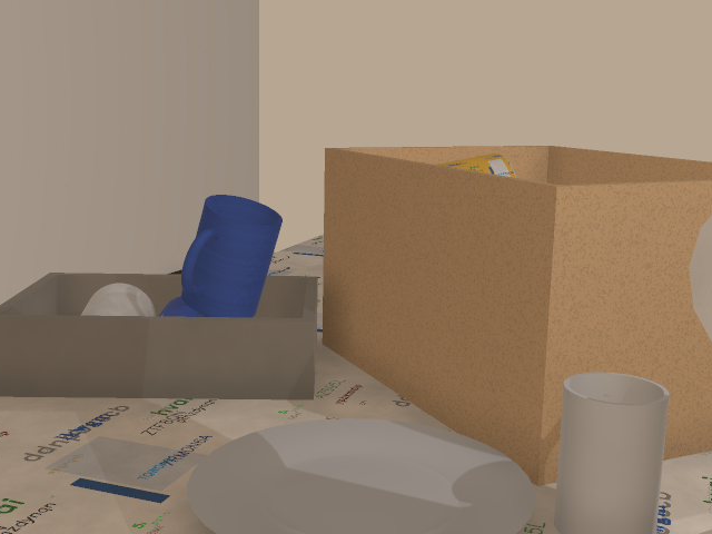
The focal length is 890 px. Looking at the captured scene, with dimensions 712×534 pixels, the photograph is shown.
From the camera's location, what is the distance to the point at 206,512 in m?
0.575

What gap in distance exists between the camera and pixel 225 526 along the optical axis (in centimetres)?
55.8

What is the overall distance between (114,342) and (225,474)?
0.752 ft

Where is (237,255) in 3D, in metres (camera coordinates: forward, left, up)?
(0.870, 0.116, 0.011)

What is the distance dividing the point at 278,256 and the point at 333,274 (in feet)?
1.873

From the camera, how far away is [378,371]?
883mm

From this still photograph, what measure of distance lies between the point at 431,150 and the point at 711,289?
1.964 ft

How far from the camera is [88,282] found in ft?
3.250

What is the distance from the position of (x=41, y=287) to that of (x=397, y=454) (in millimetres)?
453

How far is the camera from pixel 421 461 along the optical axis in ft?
2.239

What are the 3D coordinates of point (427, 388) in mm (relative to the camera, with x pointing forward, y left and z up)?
(796, -64, -108)

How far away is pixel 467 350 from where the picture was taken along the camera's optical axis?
73.1 centimetres

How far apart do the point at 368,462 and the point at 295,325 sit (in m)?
0.175

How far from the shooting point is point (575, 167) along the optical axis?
104.0 centimetres

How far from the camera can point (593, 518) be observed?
1.846ft

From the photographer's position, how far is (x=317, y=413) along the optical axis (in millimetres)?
793

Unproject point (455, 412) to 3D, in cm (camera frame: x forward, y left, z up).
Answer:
(75.5, -8.4, -12.3)

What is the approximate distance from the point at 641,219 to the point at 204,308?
17.29 inches
